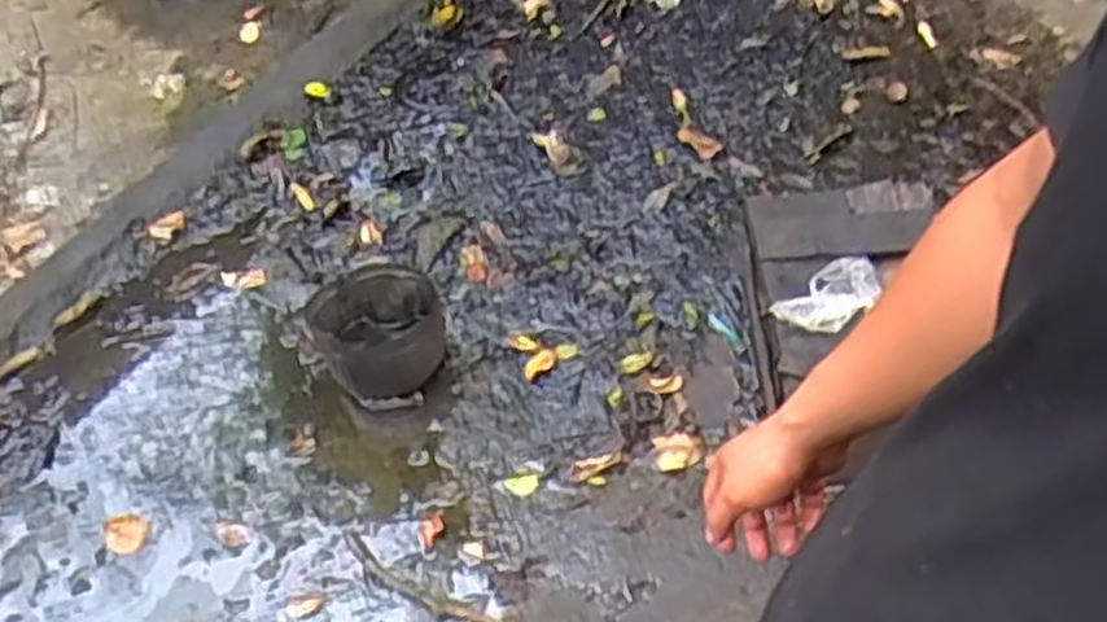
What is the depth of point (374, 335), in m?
1.638
